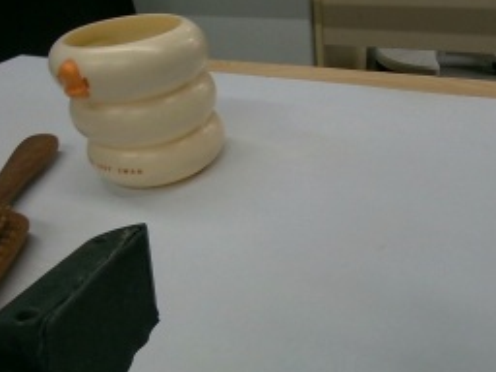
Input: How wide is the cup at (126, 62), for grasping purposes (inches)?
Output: About 3.8 inches.
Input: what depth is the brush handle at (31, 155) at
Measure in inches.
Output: The camera is 12.8 inches from the brush handle at (31, 155).
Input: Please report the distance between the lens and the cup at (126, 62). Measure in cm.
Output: Maybe 24.7 centimeters.
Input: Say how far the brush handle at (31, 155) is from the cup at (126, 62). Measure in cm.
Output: Best guess: 14.1 centimeters.
